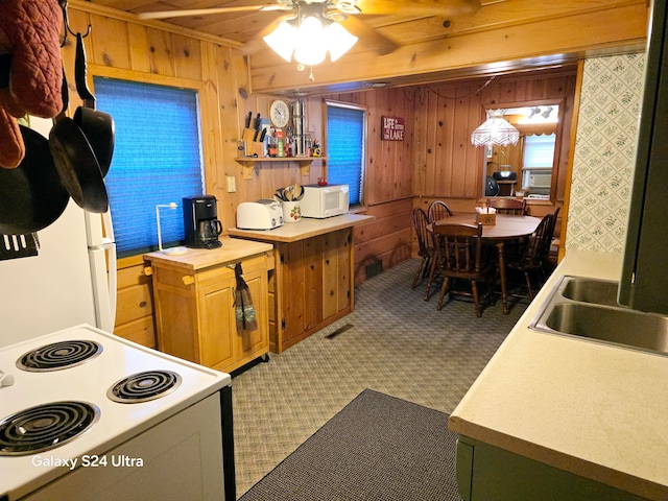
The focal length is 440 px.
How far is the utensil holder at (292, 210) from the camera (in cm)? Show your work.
Edge pixels: (291, 201), (291, 222)
Real size ≈ 18.4 cm
Apparent size = 222 - 201 = 21 px
Distance = focal length × real size / apparent size = 440 × 18.4 / 21 = 385.5 cm
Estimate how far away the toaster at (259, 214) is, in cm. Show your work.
Edge pixels: (235, 217), (283, 213)
Real size ≈ 36.2 cm
Apparent size = √((283 - 235)² + (217 - 213)²) = 48 px
Distance = focal length × real size / apparent size = 440 × 36.2 / 48 = 331.8 cm
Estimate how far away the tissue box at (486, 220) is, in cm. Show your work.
Edge pixels: (476, 219), (495, 219)
Real size ≈ 20.9 cm
Apparent size = 495 - 476 = 19 px
Distance = focal length × real size / apparent size = 440 × 20.9 / 19 = 484.0 cm
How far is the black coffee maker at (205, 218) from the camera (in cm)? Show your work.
Edge pixels: (202, 195), (202, 248)
Real size ≈ 36.3 cm
Apparent size = 248 - 195 = 53 px
Distance = focal length × real size / apparent size = 440 × 36.3 / 53 = 301.4 cm
